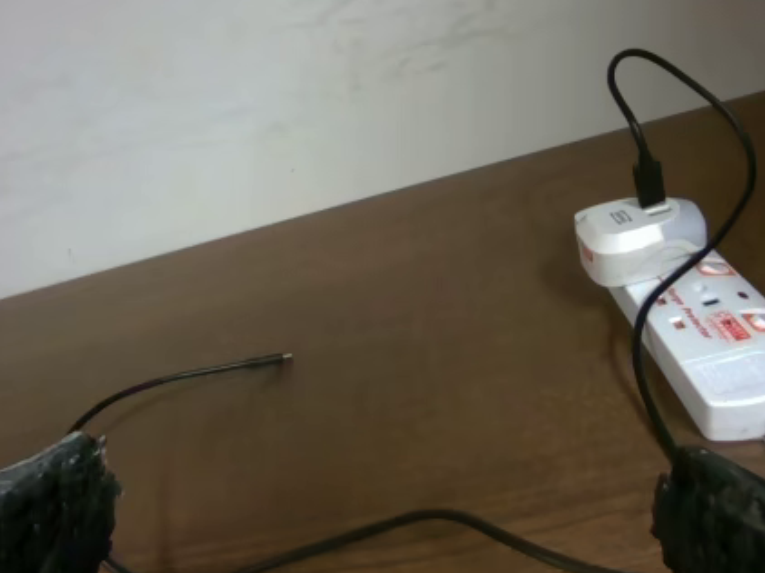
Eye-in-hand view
> Are the gripper fingertips closer than 4.5 in to the socket at 722,338? (yes/no)
No.
